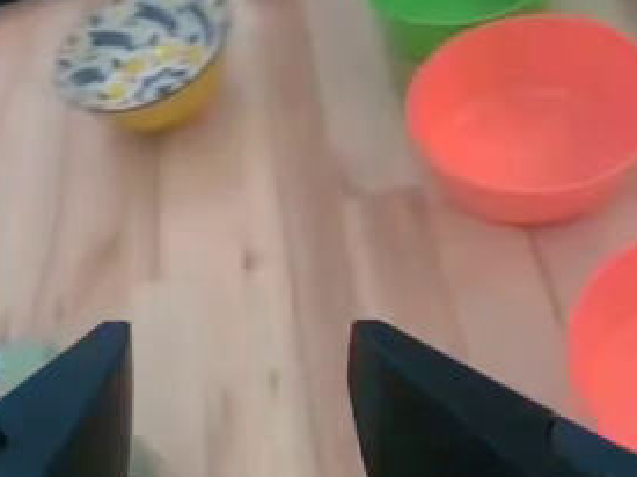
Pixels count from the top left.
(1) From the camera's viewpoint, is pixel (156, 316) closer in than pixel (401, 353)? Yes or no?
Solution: no
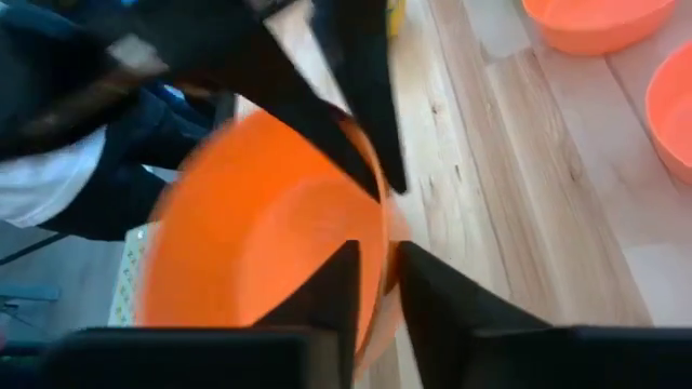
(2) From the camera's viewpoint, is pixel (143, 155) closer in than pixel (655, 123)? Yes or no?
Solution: no
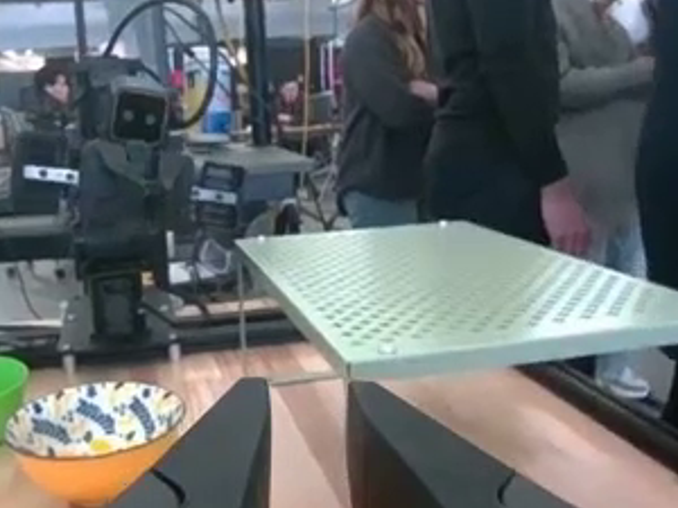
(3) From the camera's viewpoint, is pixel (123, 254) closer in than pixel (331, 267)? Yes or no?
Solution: no
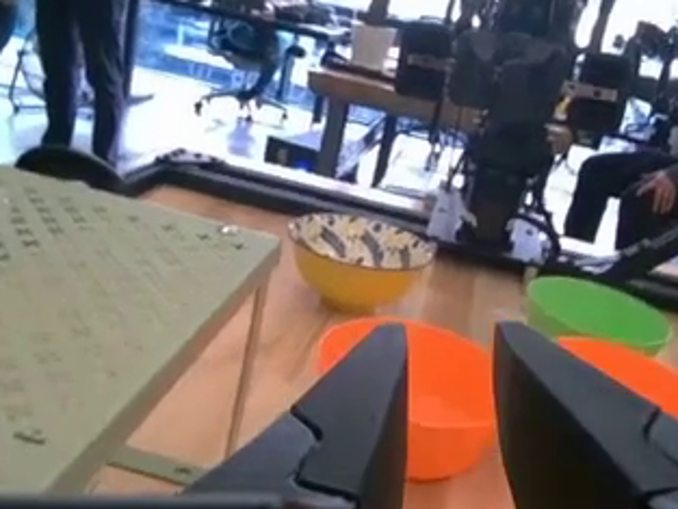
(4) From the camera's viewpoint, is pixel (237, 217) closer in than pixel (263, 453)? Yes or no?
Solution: no
